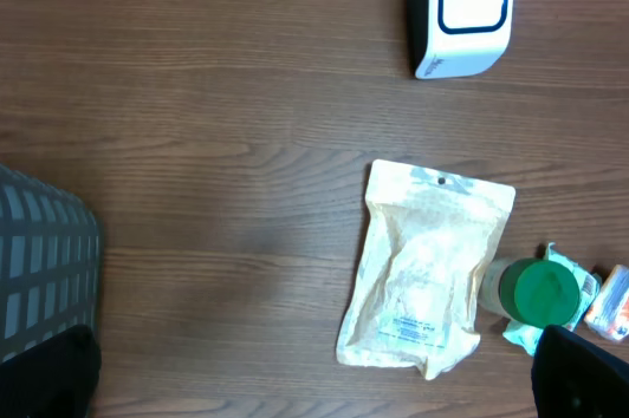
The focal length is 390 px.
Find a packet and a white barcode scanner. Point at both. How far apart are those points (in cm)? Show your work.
Packet: at (439, 211), depth ≈ 41.9 cm
White barcode scanner: at (460, 28), depth ≈ 38.5 cm
Difference in the image plane ≈ 18.5 cm
Depth difference = 41.9 − 38.5 = 3.4 cm
Straight-line distance = √(difference in the image plane² + depth difference²) = √(18.5² + 3.4²) = 18.8 cm
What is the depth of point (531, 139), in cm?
45.4
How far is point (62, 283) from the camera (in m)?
0.295
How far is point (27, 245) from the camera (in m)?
0.241
